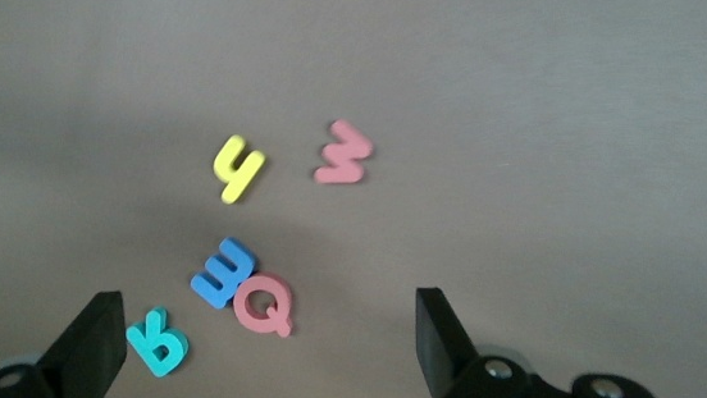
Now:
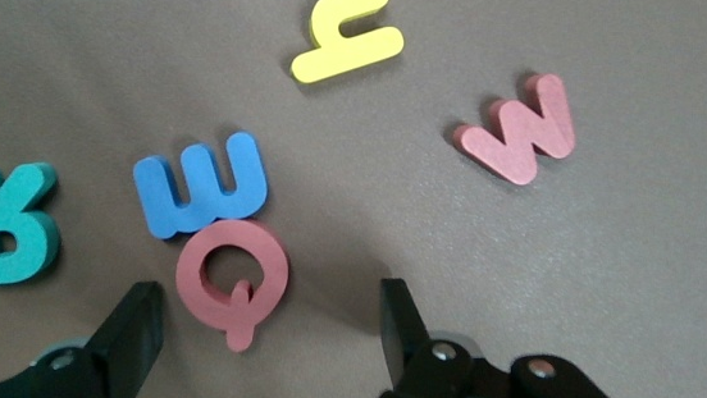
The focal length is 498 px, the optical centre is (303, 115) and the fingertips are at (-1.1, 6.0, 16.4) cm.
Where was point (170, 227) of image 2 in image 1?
[222, 300]
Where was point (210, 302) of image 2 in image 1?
[260, 322]
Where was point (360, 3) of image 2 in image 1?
[232, 150]
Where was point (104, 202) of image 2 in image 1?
[191, 307]
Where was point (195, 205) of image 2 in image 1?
[225, 284]
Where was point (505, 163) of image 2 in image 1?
[343, 175]
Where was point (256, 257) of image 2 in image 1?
[266, 290]
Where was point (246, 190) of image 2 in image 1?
[241, 263]
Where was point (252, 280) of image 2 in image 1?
[273, 300]
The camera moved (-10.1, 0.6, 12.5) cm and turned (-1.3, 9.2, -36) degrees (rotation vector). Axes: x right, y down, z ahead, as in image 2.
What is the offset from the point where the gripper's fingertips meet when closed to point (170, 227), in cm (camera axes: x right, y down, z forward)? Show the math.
Match in image 1: (222, 300)
Lens distortion: small
Corrected for the turn = (222, 300) rotated by (1.3, -9.2, 36) degrees = (46, 186)
Parallax in x = 46 - 170 = -124 px
Pixels from centre = 46 - 303 = -257 px
Depth = (focal length * move right - pixels from centre * move ahead) / parallax = (498 * (-10.1) - (-257) * 12.5) / (-124) = (-5029.8 - (-3212.5)) / (-124) = -1817.3 / (-124) = 14.7 cm
Right of the camera = (x - centre x) * depth / focal length = (170 - 303) * 14.7 / 498 = -3.9 cm
Down from the camera = (y - centre y) * depth / focal length = (227 - 115) * 14.7 / 498 = 3.3 cm
From the fingertips = (right, down, depth) - fingertips = (-3.9, 3.3, 14.7) - (-1.1, 6.0, 16.4) = (-2.8, -2.7, -1.7) cm
If I closed now, would that point be between the fingertips? no
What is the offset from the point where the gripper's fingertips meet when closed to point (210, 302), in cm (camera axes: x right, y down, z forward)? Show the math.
Match in image 1: (260, 322)
Lens distortion: small
Corrected for the turn = (260, 322) rotated by (1.3, -9.2, 36) degrees = (67, 227)
Parallax in x = 67 - 210 = -143 px
Pixels from centre = 67 - 303 = -236 px
Depth = (focal length * move right - pixels from centre * move ahead) / parallax = (498 * (-10.1) - (-236) * 12.5) / (-143) = (-5029.8 - (-2950)) / (-143) = -2079.8 / (-143) = 14.5 cm
Right of the camera = (x - centre x) * depth / focal length = (210 - 303) * 14.5 / 498 = -2.7 cm
Down from the camera = (y - centre y) * depth / focal length = (302 - 115) * 14.5 / 498 = 5.4 cm
From the fingertips = (right, down, depth) - fingertips = (-2.7, 5.4, 14.5) - (-1.1, 6.0, 16.4) = (-1.6, -0.6, -1.9) cm
If I closed now, would that point be between the fingertips? yes
